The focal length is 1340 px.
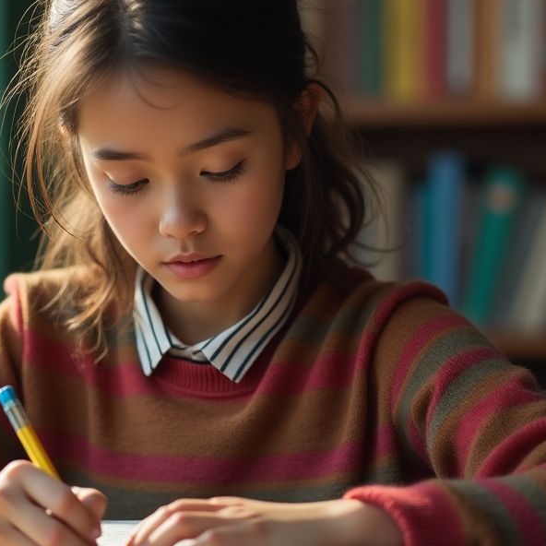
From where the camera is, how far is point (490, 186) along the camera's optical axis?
103 inches

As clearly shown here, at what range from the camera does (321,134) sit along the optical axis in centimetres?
142

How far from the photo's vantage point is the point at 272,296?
1349 millimetres

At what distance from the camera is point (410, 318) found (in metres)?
1.27

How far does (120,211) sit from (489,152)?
67.9 inches

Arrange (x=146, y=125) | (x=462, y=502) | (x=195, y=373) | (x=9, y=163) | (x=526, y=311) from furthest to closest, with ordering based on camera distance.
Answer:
(x=526, y=311) > (x=9, y=163) > (x=195, y=373) > (x=146, y=125) > (x=462, y=502)

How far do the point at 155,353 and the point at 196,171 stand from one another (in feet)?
0.86

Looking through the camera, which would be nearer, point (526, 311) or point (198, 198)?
point (198, 198)

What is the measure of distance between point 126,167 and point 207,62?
113 millimetres

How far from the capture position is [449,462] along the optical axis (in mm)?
1161

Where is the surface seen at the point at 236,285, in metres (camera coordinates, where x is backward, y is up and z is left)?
(-1.37, -0.01, 0.04)

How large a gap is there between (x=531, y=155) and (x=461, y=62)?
28 centimetres

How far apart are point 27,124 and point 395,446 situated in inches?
19.8

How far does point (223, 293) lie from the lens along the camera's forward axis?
1324mm

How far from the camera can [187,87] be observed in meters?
1.14

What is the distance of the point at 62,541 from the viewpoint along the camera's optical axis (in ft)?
2.90

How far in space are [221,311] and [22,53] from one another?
41.9 inches

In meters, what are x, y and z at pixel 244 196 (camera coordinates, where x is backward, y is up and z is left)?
(-1.16, 0.07, 0.02)

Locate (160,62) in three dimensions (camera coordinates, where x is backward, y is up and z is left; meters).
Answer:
(-1.14, 0.18, 0.10)

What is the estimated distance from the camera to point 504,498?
0.92m

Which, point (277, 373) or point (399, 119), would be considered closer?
point (277, 373)

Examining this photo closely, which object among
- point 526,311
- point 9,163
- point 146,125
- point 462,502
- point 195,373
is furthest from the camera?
point 526,311

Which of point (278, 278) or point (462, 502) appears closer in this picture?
point (462, 502)
